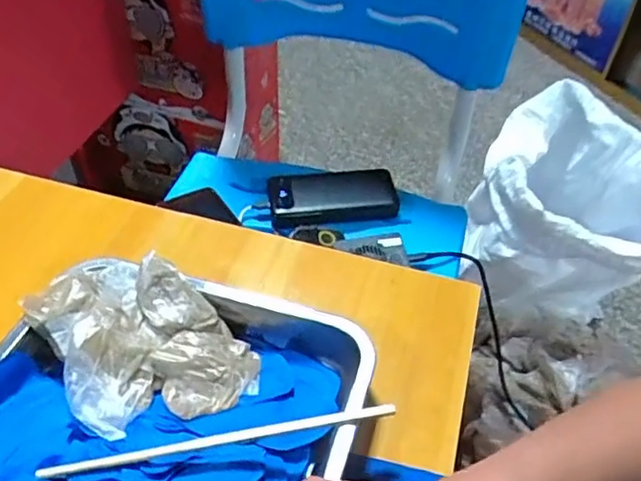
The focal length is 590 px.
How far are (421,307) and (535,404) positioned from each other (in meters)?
0.436

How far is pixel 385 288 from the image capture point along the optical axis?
551mm

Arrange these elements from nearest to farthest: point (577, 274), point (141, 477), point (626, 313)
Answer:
point (141, 477)
point (577, 274)
point (626, 313)

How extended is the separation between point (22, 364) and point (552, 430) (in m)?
0.377

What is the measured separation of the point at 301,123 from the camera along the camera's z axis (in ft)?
6.487

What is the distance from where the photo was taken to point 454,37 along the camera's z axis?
0.863 m

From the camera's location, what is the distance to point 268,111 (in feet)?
4.682

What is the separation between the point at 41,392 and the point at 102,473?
10.6 centimetres

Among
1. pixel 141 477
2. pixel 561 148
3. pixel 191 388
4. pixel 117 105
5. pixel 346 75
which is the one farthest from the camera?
pixel 346 75

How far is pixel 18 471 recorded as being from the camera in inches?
14.99

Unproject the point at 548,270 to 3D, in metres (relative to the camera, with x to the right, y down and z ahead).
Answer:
(0.355, 0.047, 0.924)

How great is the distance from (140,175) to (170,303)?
1016mm

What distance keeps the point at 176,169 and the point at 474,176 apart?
104.8 cm

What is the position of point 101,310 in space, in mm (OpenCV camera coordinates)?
(-167, 53, 454)

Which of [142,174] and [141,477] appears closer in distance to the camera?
[141,477]

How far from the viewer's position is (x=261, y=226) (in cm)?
75.8

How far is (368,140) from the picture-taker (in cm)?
198.8

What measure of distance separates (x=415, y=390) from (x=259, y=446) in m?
0.149

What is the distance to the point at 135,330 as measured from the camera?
46.3cm

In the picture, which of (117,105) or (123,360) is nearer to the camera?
(123,360)

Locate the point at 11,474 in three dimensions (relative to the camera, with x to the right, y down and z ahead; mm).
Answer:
(-197, 150, 379)

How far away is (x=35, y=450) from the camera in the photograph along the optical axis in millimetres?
396

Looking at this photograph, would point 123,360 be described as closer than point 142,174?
Yes
